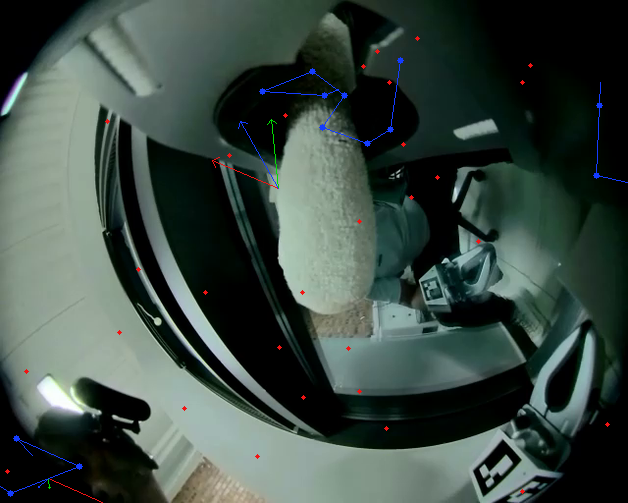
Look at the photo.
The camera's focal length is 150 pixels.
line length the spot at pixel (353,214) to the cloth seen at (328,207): 0.011 meters
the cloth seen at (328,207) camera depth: 0.061 meters
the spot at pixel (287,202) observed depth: 0.066 meters
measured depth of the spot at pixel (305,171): 0.060 meters
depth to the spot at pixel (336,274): 0.066 meters
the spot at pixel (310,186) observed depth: 0.061 meters
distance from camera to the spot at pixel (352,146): 0.059 meters
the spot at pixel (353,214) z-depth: 0.062 meters
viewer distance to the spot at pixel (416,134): 0.040 meters
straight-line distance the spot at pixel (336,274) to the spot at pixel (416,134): 0.067 meters
